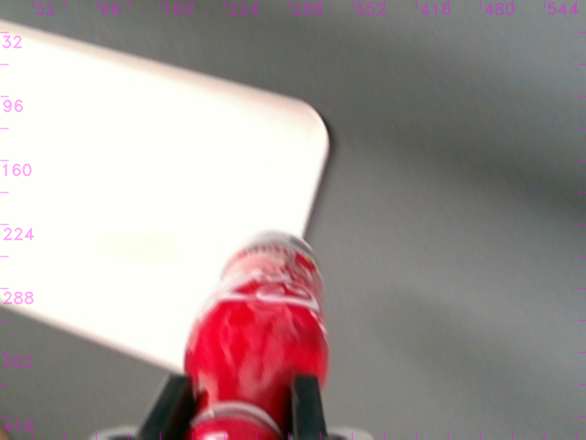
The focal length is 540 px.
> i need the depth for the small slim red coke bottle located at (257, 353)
5.9 inches.
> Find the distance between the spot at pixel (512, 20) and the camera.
18.2 inches.
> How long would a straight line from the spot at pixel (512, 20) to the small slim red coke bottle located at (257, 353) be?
16.7 inches.
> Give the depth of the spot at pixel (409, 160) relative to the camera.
18.7 inches.
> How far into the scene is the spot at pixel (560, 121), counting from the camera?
18.2 inches.
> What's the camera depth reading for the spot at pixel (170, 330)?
19.8 inches.
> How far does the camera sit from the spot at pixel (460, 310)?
18.7 inches.
